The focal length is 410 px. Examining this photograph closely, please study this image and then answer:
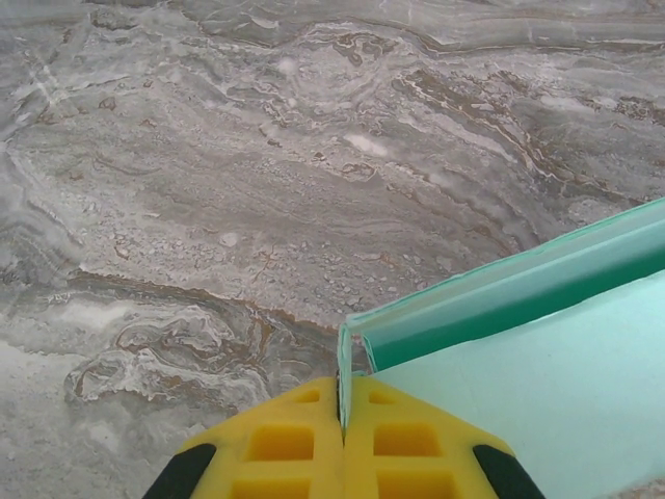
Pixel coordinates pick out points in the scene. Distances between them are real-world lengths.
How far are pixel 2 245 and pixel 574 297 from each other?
296 mm

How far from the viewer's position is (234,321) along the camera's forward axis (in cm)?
21.4

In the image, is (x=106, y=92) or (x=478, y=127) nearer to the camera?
(x=478, y=127)

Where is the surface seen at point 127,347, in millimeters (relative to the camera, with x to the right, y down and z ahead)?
(-108, 50, 207)

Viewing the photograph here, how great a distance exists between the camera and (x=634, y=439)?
0.09 metres

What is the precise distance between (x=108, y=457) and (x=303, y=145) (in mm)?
211

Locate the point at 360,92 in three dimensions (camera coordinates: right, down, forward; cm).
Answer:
(1.7, -12.2, 31.4)

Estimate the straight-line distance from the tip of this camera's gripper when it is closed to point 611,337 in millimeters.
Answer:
66

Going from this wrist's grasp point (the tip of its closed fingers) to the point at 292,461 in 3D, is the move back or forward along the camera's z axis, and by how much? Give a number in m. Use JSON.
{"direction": "back", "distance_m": 0.034}

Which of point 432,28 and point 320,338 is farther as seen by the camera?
point 432,28

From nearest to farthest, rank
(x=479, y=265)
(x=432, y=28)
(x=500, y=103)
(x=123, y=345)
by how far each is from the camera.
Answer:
(x=123, y=345) → (x=479, y=265) → (x=500, y=103) → (x=432, y=28)

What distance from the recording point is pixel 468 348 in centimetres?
10.0

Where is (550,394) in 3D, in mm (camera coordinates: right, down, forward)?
(48, 33, 92)

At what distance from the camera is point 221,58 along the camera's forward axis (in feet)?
1.12

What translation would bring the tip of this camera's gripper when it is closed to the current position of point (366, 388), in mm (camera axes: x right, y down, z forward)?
(5, -7, -9)

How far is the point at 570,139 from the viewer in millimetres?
284

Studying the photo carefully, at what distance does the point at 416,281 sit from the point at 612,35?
310 mm

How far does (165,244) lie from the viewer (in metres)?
0.24

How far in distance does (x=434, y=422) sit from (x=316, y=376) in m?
0.14

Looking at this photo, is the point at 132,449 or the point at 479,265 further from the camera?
the point at 479,265

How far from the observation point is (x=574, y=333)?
0.10 meters

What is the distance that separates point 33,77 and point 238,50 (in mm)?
167

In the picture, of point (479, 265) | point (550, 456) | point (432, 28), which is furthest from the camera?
point (432, 28)

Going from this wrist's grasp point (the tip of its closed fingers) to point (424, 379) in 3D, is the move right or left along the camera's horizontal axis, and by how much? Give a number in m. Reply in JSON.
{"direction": "right", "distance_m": 0.019}

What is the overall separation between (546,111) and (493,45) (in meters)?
0.09

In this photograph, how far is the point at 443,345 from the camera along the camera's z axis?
0.349ft

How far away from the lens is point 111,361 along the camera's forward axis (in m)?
0.20
